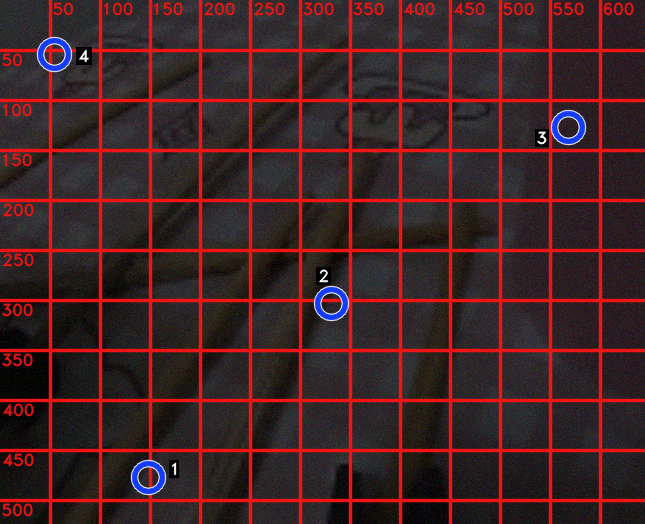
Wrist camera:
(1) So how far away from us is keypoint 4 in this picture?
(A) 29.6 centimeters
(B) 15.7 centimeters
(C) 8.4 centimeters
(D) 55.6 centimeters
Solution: A
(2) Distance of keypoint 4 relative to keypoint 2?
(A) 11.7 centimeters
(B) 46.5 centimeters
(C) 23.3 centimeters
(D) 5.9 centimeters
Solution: C
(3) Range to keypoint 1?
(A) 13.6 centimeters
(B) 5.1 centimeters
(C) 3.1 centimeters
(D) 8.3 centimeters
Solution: A
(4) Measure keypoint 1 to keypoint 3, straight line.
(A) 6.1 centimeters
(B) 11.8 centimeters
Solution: B
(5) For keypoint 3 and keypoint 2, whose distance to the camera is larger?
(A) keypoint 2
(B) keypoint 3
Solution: A
